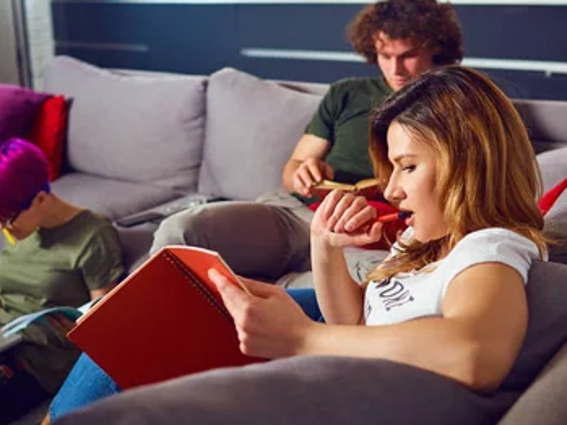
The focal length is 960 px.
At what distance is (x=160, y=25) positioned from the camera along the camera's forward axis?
6.86 meters

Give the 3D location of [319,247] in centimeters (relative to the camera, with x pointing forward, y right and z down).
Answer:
(161, 6, 6)

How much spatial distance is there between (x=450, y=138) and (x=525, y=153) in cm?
13

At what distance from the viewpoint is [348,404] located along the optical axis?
38.6 inches

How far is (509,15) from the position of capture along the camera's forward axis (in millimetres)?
5049

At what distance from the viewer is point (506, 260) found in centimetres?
130

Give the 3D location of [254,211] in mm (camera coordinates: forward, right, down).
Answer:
(2746, -84, -3)

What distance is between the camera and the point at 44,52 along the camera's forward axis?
7.95m

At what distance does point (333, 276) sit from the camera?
165cm

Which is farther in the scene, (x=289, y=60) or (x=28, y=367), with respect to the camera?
(x=289, y=60)

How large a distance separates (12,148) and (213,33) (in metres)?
4.02

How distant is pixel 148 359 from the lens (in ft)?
5.22

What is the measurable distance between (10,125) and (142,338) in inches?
104

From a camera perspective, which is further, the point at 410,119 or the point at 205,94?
the point at 205,94

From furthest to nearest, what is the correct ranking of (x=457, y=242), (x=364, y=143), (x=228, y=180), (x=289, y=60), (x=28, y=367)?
(x=289, y=60)
(x=228, y=180)
(x=364, y=143)
(x=28, y=367)
(x=457, y=242)

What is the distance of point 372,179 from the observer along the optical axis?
2.84 meters

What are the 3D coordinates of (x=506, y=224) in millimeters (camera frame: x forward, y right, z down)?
(1464, 341, 19)

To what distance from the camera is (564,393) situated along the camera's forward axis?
112cm

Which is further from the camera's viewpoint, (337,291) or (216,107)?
(216,107)

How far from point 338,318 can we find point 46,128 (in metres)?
2.64

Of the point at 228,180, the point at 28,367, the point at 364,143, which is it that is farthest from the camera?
the point at 228,180

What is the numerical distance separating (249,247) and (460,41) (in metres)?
0.93

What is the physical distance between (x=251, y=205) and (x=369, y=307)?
1.21m
